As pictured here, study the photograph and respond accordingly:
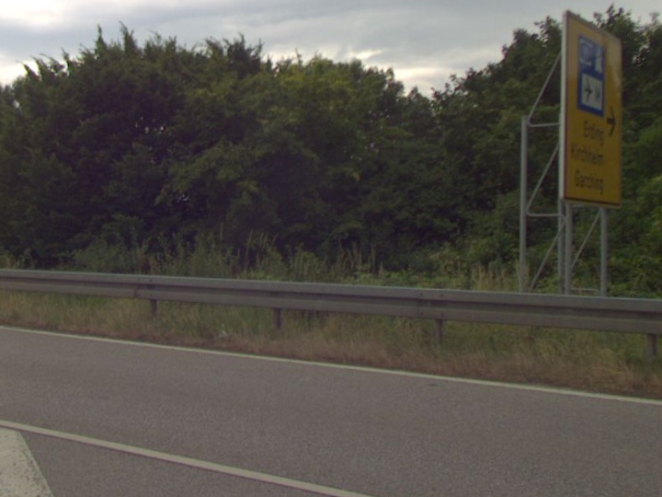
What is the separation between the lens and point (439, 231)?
20.2 metres

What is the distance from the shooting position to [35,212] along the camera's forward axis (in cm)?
2076

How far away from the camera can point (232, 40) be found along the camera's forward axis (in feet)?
90.8

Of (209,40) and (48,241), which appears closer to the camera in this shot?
(48,241)

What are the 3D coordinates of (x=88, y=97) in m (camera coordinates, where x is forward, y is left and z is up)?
(22.82, 6.19, 3.78)

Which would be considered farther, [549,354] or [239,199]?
[239,199]

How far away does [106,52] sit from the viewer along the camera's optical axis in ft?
78.6

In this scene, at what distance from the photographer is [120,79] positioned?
2286 centimetres

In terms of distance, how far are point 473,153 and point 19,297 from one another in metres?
11.8

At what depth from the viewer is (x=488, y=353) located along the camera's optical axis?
954 cm

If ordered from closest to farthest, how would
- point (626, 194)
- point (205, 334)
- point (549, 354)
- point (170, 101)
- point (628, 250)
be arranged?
point (549, 354)
point (205, 334)
point (626, 194)
point (628, 250)
point (170, 101)

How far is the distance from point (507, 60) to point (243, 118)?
6087 millimetres

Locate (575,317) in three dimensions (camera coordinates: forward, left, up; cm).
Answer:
(919, -219, -61)

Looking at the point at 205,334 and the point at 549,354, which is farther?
the point at 205,334

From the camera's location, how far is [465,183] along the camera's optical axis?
2070cm

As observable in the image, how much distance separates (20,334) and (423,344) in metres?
5.31

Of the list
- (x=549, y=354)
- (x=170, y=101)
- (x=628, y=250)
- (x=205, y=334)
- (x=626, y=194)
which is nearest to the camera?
(x=549, y=354)

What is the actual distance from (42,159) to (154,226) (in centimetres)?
327

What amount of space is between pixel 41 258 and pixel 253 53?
991 cm

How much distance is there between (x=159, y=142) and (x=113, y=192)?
1.80 m

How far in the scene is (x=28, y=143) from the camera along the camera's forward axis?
23854mm

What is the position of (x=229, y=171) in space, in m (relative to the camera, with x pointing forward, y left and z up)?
(20.38, 2.28, 1.66)

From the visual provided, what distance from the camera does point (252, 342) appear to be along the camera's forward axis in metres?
10.5
